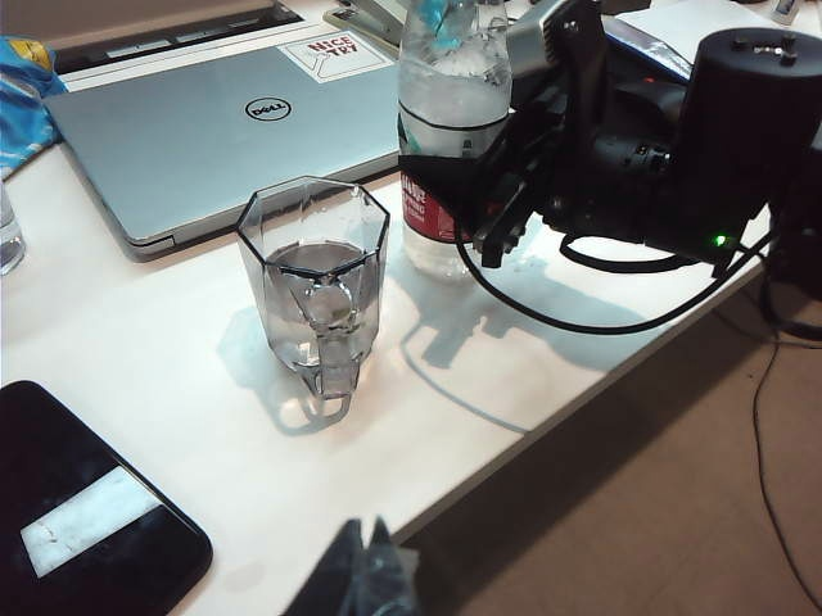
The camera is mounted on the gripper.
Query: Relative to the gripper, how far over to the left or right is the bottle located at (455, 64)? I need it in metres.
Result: right: 0.024 m
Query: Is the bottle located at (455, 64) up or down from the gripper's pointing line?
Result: up
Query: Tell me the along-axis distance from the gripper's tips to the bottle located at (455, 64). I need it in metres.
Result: 0.270 m
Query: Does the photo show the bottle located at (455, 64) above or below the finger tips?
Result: above
